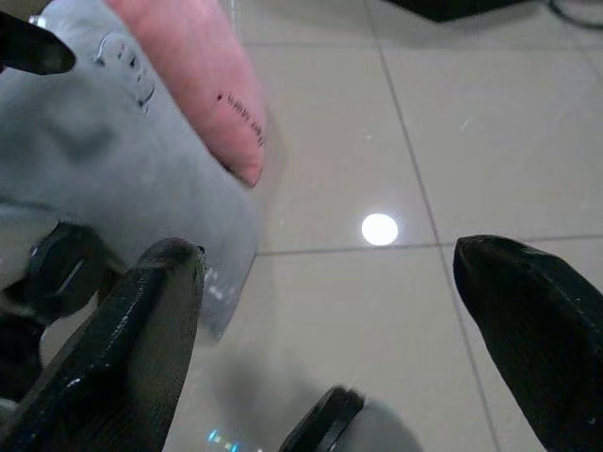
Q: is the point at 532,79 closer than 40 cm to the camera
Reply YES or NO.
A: NO
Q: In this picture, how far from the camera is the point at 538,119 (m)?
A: 0.818
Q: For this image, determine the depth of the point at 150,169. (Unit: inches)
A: 15.7
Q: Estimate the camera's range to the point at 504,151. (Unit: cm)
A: 77.6
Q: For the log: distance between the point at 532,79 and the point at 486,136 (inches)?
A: 8.7
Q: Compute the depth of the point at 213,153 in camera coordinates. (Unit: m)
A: 0.632
